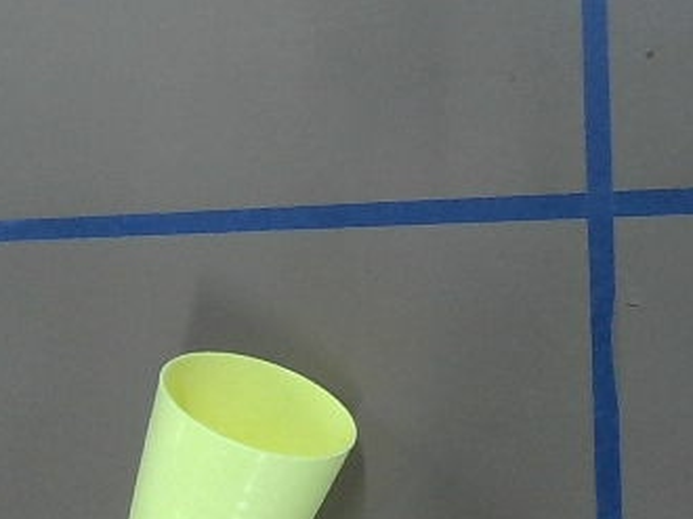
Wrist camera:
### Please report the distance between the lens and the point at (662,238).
~364 mm.

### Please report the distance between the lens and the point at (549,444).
~380 mm.

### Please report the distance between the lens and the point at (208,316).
~430 mm.

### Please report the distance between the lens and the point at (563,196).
~377 mm.

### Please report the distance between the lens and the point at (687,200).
~360 mm.

